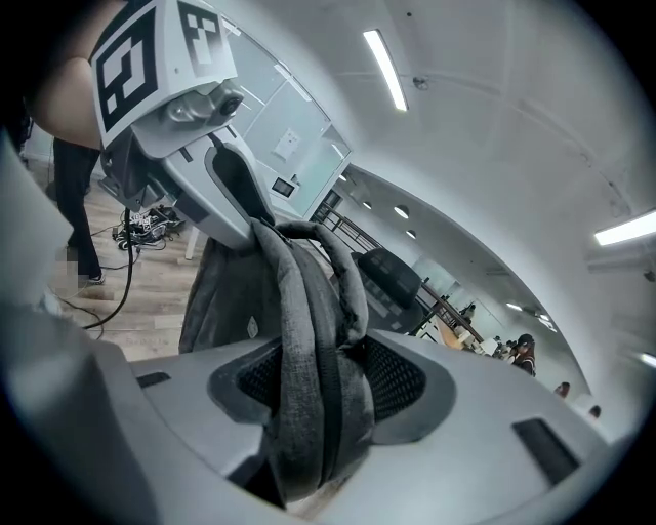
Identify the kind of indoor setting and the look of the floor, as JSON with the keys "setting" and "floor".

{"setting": "office or workspace", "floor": "light wood-look planks"}

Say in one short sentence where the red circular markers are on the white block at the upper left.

The markers on the white block are black and square, not red and circular.

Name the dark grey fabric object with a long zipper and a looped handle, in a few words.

a grey backpack or bag

Is it pixel (470, 284) or the bag near (306, 337) that's farther from the camera?

pixel (470, 284)

how much deeper in the frame is pixel (462, 184) than pixel (254, 378)
In meters, please.

1.882m

Distance from camera: which is greater, the chair near (395, 276) or pixel (356, 296)?

the chair near (395, 276)

